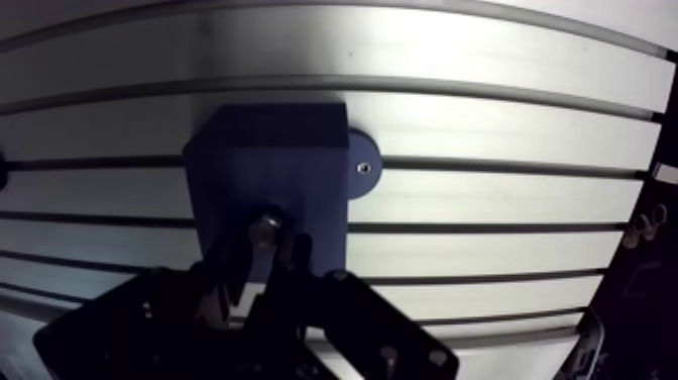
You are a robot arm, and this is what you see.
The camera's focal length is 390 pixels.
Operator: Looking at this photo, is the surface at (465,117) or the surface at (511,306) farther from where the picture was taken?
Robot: The surface at (511,306).
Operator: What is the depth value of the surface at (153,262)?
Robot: 28.6 centimeters.
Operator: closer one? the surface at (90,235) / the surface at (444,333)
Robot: The surface at (90,235).
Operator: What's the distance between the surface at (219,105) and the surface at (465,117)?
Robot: 14.9 centimeters.
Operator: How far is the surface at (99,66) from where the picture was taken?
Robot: 20.4 centimeters.
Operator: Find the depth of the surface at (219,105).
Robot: 22.2 centimeters.
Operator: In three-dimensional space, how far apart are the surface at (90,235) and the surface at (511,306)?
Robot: 36.7 centimeters.
